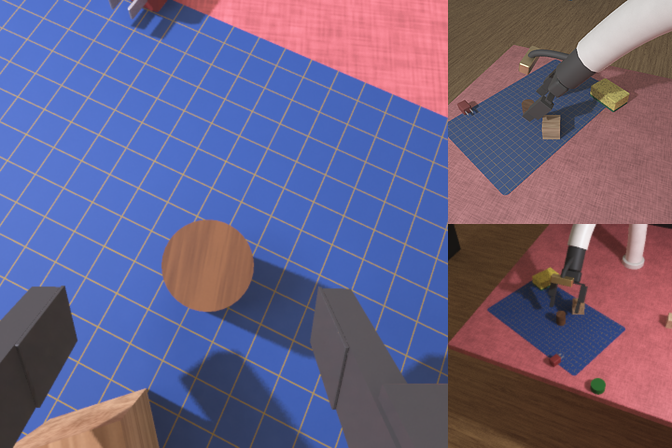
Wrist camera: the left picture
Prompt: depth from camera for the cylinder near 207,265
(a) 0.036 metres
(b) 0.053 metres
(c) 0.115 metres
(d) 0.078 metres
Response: c

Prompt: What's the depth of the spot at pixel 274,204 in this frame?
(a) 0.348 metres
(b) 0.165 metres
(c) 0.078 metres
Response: b

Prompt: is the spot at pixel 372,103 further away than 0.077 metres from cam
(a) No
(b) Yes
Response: b

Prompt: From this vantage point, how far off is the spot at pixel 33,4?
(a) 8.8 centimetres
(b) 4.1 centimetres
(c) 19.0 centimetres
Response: c

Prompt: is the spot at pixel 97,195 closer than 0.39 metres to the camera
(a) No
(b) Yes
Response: b

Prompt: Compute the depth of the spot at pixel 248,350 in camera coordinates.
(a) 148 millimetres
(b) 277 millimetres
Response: a

